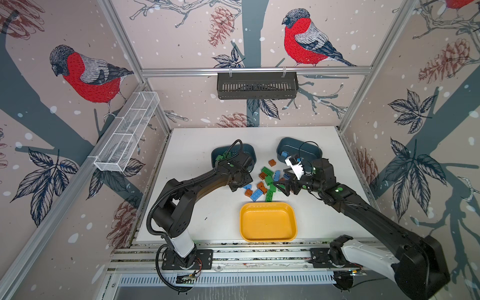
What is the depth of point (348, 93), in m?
1.09
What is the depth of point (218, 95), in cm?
93.8
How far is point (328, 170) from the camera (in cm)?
60.7
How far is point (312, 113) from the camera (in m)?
1.21
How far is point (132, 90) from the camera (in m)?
0.94
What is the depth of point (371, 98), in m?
1.03
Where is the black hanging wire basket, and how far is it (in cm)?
(244, 85), 110.0 cm
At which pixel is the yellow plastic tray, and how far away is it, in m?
(260, 222), 0.845 m
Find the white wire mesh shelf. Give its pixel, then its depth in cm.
(117, 150), 73.1 cm
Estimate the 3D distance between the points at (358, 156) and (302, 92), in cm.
51.5
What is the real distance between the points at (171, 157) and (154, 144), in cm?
18.6
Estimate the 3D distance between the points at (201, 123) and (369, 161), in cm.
104.8
